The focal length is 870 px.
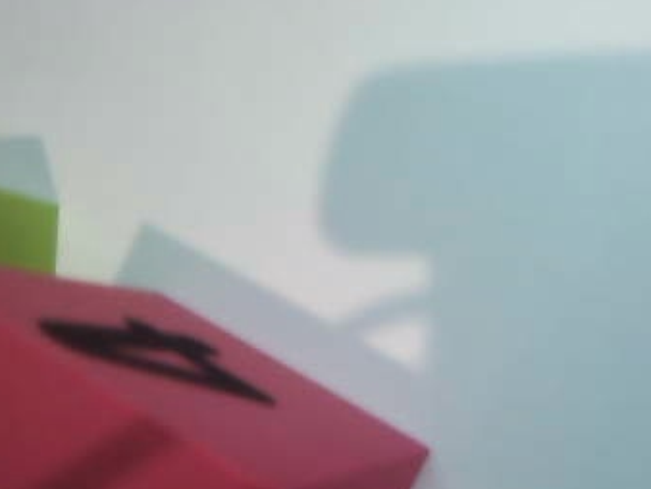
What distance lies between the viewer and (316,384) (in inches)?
5.00

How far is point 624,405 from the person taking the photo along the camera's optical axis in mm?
111

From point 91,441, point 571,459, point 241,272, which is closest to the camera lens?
point 91,441

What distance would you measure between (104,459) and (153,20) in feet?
0.29

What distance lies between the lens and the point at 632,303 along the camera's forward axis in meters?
0.11

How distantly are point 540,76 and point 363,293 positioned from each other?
0.131 ft

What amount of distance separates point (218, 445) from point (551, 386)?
0.05 metres

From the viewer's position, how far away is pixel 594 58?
11.9 cm

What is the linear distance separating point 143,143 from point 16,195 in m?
0.02

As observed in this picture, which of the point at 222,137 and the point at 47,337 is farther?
the point at 222,137

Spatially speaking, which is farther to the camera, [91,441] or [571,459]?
[571,459]

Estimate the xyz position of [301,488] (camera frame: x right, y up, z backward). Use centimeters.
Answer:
(-0.2, -2.2, -7.9)

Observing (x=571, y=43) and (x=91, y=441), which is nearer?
(x=91, y=441)

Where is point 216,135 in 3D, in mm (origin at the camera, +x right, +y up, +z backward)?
(-16, 17, -140)

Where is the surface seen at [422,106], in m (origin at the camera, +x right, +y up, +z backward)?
(0.014, 0.020, -0.128)

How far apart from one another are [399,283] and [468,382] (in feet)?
0.06

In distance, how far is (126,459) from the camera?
0.08 metres

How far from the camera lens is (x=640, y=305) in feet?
0.37

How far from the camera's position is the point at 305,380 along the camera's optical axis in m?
0.13

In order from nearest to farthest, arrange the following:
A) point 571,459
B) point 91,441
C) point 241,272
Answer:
point 91,441 < point 571,459 < point 241,272

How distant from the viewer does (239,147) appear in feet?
0.46

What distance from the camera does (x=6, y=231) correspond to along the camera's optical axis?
0.459 ft

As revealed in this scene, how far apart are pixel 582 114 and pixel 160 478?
7.5 centimetres
